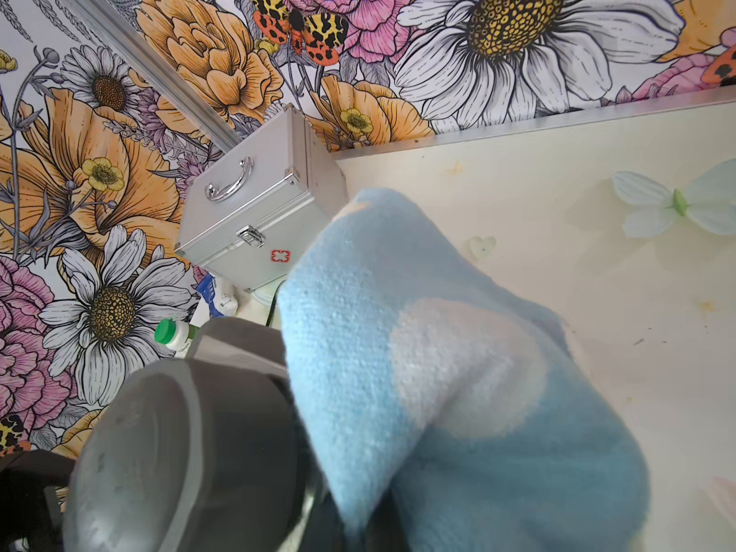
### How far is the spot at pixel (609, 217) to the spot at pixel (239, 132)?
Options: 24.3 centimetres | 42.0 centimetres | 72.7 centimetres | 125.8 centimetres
72.7 centimetres

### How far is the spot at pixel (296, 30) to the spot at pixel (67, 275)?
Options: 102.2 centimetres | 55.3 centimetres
55.3 centimetres

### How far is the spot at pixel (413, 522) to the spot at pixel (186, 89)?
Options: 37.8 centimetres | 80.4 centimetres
80.4 centimetres

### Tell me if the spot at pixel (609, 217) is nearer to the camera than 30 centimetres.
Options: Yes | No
No

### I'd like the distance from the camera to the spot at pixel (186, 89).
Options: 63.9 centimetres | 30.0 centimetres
63.9 centimetres

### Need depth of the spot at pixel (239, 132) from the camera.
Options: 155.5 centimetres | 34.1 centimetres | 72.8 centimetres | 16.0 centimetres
72.8 centimetres

